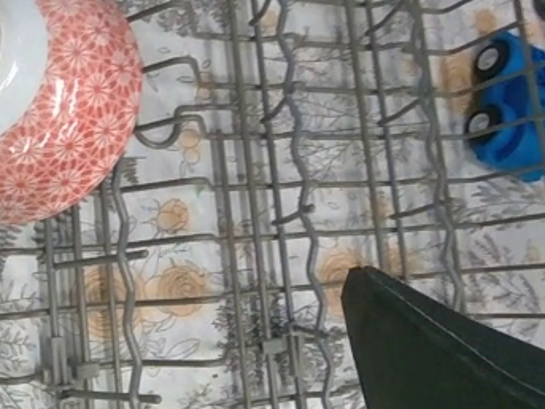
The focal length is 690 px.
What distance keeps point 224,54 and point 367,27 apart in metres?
0.110

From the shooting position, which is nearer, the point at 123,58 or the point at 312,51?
the point at 123,58

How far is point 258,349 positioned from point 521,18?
0.832ft

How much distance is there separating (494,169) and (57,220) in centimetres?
30.7

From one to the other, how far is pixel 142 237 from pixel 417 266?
0.184 meters

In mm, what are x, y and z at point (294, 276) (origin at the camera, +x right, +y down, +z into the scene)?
(11, 41, 398)

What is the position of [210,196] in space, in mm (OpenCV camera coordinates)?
(-35, -4, 376)

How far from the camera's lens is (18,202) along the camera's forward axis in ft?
0.848

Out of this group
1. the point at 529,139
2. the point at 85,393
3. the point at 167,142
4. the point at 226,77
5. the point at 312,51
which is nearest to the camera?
the point at 85,393

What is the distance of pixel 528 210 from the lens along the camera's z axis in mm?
508

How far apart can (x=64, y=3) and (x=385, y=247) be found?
0.250m

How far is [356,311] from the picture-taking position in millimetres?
145

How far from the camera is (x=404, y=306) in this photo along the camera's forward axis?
122mm

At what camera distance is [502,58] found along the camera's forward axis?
482 millimetres

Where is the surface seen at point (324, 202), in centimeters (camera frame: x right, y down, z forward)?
(2.9, -0.1, 41.6)

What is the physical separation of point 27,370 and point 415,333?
0.247 metres

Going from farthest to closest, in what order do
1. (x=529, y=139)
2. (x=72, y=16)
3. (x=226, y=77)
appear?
(x=529, y=139), (x=226, y=77), (x=72, y=16)

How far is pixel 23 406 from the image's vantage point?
0.308 m

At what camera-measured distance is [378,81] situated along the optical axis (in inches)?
17.19

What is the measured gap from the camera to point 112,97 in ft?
0.851

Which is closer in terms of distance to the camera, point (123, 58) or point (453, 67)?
point (123, 58)

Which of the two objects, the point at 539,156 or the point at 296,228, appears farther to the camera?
the point at 539,156

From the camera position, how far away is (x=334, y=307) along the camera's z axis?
0.410m
